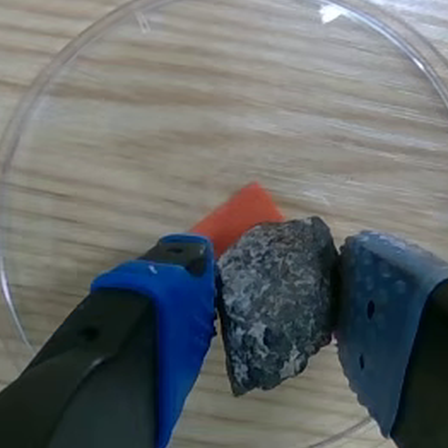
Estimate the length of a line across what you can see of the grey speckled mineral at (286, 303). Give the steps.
True span ≈ 2.5 cm
Opposite edges: (219, 313), (335, 297)
Span in pixels = √((335 − 219)² + (313 − 297)²) = 117 px
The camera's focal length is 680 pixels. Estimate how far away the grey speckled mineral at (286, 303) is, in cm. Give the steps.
Distance from the camera = focal length × true span ÷ span in pixels = 680 × 2.5 ÷ 117 = 14.5 cm
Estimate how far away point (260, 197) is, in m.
0.128
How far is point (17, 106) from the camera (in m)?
0.120
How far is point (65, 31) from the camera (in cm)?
11.8
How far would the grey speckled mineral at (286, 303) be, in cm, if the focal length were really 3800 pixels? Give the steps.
Distance from the camera = focal length × true span ÷ span in pixels = 3800 × 2.5 ÷ 117 = 81.2 cm
